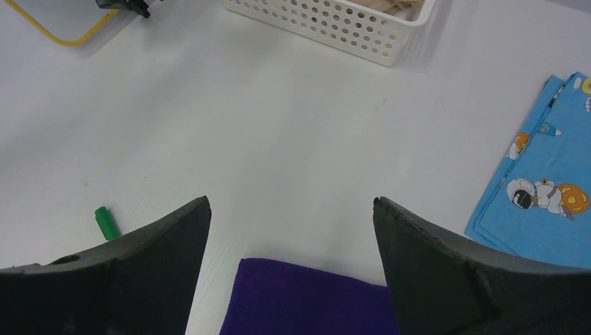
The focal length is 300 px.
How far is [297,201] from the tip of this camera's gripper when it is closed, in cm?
19.2

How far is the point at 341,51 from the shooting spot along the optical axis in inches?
16.79

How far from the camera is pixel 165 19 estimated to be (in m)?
0.443

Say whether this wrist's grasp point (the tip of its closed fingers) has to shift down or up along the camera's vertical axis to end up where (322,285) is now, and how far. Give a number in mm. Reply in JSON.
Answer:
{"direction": "down", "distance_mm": 97}

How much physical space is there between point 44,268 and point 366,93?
388 mm

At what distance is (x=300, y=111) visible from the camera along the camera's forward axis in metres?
0.386

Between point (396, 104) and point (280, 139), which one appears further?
point (396, 104)

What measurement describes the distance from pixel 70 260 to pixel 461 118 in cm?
42.5

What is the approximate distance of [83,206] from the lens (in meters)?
0.332

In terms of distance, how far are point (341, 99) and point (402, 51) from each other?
0.407ft

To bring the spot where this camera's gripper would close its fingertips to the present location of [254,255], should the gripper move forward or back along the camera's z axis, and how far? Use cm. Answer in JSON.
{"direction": "forward", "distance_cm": 16.8}

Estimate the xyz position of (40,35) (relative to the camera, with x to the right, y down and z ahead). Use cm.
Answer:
(-36.1, -19.0, 42.6)

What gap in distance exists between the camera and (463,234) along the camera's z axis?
1.085 feet

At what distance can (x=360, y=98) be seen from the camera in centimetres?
39.7

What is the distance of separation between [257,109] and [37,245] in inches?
11.15

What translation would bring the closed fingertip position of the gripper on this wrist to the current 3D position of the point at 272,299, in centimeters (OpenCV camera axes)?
(-1.9, 10.7, 13.6)

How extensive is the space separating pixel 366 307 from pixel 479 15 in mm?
461

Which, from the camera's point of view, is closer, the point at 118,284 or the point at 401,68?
the point at 118,284

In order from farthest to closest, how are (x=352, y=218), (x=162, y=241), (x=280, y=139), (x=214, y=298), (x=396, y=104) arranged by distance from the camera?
1. (x=396, y=104)
2. (x=280, y=139)
3. (x=352, y=218)
4. (x=214, y=298)
5. (x=162, y=241)

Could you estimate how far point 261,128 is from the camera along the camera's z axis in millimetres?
375

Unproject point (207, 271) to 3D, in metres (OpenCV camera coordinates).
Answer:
(-0.089, 0.106, 0.310)

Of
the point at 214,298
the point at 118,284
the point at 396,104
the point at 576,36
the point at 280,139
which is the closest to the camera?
the point at 118,284

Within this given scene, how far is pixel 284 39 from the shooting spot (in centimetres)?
43.3

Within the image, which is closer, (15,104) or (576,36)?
(15,104)

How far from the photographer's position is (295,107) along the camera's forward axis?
388 millimetres

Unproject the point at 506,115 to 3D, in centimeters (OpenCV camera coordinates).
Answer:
(27.8, -7.0, 39.2)
